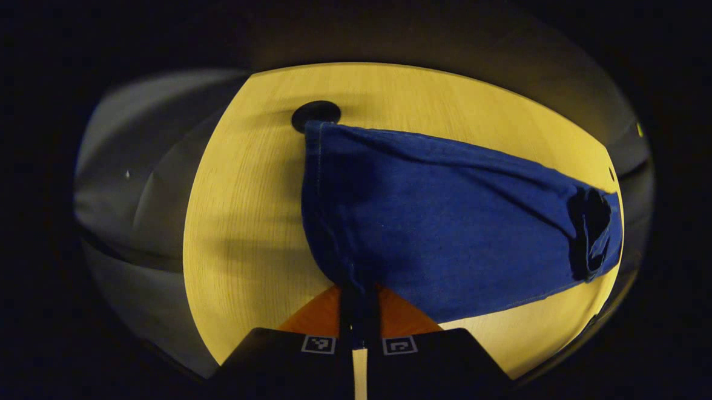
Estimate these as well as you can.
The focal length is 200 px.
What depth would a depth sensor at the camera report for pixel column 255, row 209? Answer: 15.2 cm
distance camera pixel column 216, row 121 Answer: 18.6 cm
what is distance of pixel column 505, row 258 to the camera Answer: 12.7 cm
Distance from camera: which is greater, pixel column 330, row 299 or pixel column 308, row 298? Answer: pixel column 308, row 298
